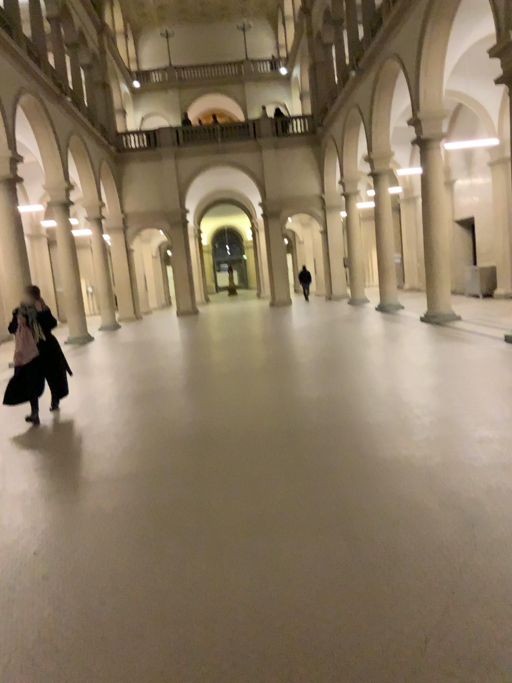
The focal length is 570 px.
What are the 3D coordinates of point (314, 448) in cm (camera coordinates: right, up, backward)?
(53, -100, -497)

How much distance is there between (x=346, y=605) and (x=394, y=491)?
1.37 m

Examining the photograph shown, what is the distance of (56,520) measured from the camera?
13.0ft

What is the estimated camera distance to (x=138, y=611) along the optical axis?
9.10ft

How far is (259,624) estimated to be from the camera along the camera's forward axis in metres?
2.57

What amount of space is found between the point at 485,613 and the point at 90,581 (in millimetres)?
2004

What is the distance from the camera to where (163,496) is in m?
4.22

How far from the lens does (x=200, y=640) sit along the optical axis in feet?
8.22

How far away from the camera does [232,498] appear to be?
4.04 meters

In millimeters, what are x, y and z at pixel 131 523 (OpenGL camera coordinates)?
(-832, -1265, -3797)

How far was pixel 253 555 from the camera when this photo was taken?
10.5 ft

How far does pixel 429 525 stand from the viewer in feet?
11.1

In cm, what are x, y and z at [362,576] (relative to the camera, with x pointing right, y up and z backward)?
(55, -124, -289)

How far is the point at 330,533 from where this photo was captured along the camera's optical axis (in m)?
3.38
